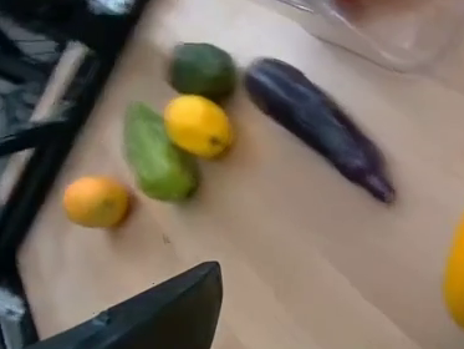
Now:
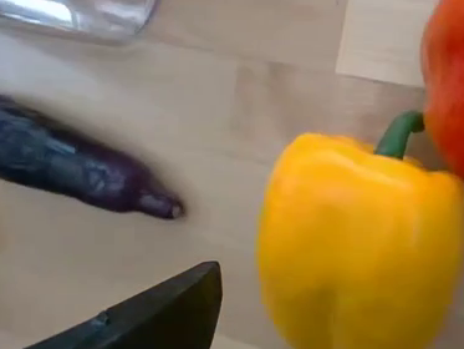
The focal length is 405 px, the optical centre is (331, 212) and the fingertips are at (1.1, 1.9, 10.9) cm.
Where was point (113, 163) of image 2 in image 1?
[362, 146]
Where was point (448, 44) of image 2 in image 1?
out of view
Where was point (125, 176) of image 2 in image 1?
[365, 157]
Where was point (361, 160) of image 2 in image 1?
out of view
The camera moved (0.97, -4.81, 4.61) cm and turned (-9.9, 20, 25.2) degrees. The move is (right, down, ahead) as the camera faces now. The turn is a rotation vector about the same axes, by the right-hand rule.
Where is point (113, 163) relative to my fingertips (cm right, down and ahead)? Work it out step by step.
Same point in image 1: (362, 146)
Lens distortion: small
With the camera's turn undone = (362, 146) rotated by (9.9, -20, -25.2) degrees = (169, 93)
Parallax in y = 93 − 163 = -70 px
Pixels from centre = 93 − 212 = -119 px
Depth = (focal length × move down − pixels from centre × move ahead) ÷ parallax = (405 × (-4.81) − (-119) × 4.61) ÷ (-70) = (-1948.05 − (-548.59)) ÷ (-70) = -1399.46 ÷ (-70) = 20.0 cm
Right of the camera = (x − centre x) × depth ÷ focal length = (113 − 331) × 20.0 ÷ 405 = -10.8 cm
Down from the camera = (y − centre y) × depth ÷ focal length = (163 − 212) × 20.0 ÷ 405 = -2.4 cm
Offset = (right, down, depth) − fingertips = (-10.8, -2.4, 20.0) − (1.1, 1.9, 10.9) = (-11.9, -4.3, 9.1) cm
Would the fingertips close on that exact spot? no
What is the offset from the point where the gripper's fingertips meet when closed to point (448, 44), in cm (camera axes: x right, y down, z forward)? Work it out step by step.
Same point in image 1: out of view, so can't triangulate
Depth ≈ 11.6 cm
Right of the camera = (x − centre x) × depth ÷ focal length = (448 − 331) × 11.6 ÷ 405 = 3.4 cm
Down from the camera = (y − centre y) × depth ÷ focal length = (44 − 212) × 11.6 ÷ 405 = -4.8 cm
Offset = (right, down, depth) − fingertips = (3.4, -4.8, 11.6) − (1.1, 1.9, 10.9) = (2.3, -6.7, 0.7) cm
Would the fingertips close on that exact spot? no
